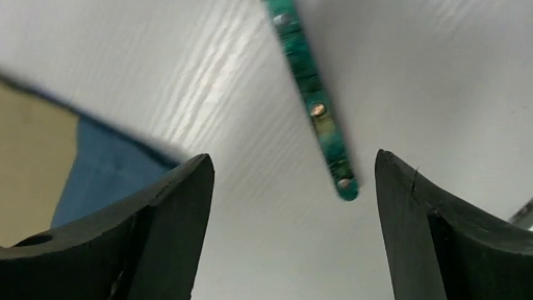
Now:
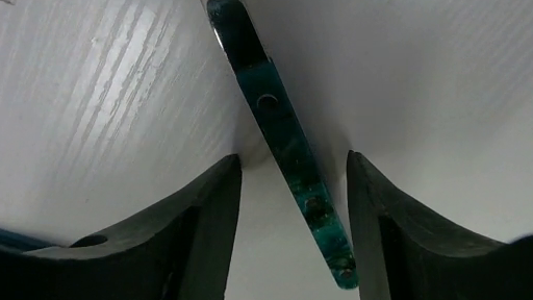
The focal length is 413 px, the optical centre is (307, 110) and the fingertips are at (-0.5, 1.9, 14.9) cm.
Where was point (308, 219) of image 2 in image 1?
[314, 124]
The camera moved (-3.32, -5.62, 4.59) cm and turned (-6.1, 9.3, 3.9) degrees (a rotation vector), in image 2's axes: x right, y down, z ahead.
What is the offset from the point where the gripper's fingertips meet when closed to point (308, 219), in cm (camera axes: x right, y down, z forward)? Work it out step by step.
Match in image 1: (314, 124)
Lens distortion: small
Without the rotation = (314, 124) rotated by (6.1, -9.3, -3.9) degrees = (246, 82)
Parallax in y = 82 - 219 = -137 px
Pixels from centre = 82 - 110 = -28 px
Depth = (focal length · move down - pixels from centre · move ahead) / parallax = (413 · (-5.62) - (-28) · 4.59) / (-137) = (-2321.06 - (-128.52)) / (-137) = -2192.54 / (-137) = 16.0 cm
Right of the camera = (x - centre x) · depth / focal length = (308 - 307) · 16.0 / 413 = 0.0 cm
Down from the camera = (y - centre y) · depth / focal length = (219 - 110) · 16.0 / 413 = 4.2 cm
Offset = (right, down, depth) - fingertips = (0.0, 4.2, 16.0) - (-0.5, 1.9, 14.9) = (0.5, 2.3, 1.1) cm
If I closed now, would that point be between the fingertips? no
